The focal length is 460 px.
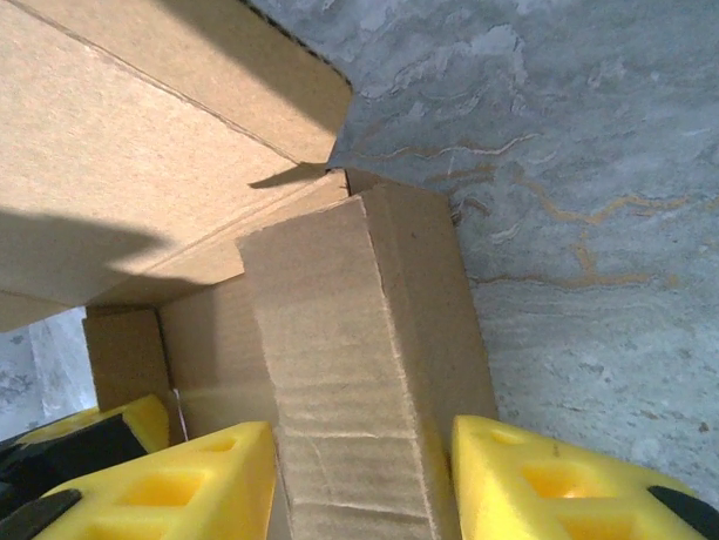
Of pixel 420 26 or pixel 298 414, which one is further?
pixel 420 26

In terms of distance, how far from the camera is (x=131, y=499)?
0.07 m

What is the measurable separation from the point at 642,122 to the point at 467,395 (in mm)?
71

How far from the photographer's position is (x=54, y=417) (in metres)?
0.55

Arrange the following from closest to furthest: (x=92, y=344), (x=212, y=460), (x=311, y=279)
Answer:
1. (x=212, y=460)
2. (x=311, y=279)
3. (x=92, y=344)

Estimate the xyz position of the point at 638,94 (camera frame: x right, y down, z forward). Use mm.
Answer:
(58, -37, 95)

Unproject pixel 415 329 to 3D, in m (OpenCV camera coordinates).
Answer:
(0.011, 0.012, 0.093)

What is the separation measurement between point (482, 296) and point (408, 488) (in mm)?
57

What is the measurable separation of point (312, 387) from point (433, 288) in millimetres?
35

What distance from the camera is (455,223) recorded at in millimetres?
129

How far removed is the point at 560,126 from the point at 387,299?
0.06 metres

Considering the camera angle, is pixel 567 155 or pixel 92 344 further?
pixel 92 344

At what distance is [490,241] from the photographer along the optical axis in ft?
0.40

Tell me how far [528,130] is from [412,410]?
0.239ft

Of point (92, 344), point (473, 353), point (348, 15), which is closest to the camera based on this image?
point (473, 353)

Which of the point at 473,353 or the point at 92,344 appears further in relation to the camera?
the point at 92,344

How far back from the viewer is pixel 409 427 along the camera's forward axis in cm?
8.8

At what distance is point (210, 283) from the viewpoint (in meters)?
0.21

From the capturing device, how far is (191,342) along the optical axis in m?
0.23

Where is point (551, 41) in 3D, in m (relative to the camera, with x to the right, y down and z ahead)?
(0.045, -0.053, 0.106)

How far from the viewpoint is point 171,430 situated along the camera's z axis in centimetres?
24.1

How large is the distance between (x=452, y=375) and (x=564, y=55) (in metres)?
0.08

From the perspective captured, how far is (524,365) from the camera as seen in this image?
0.12m
